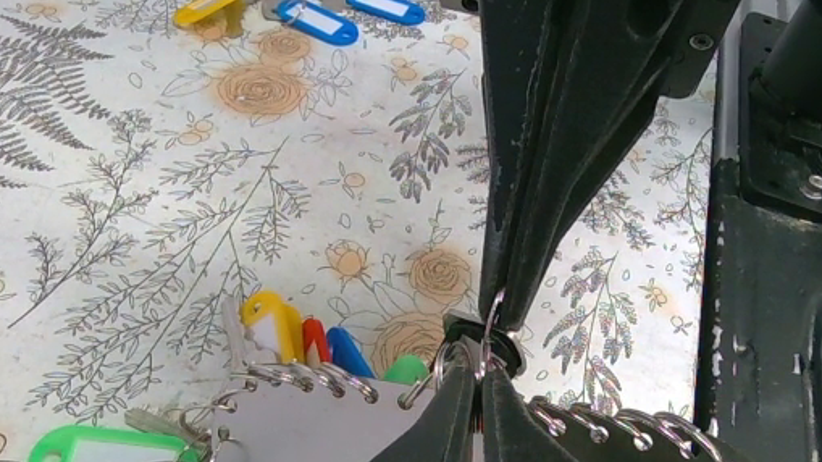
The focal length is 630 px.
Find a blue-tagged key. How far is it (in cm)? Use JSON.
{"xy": [302, 15], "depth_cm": 34.6}
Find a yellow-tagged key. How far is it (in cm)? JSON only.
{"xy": [199, 10], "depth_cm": 32.6}
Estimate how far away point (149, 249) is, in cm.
24.3
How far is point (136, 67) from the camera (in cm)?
30.3
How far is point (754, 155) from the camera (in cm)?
33.8
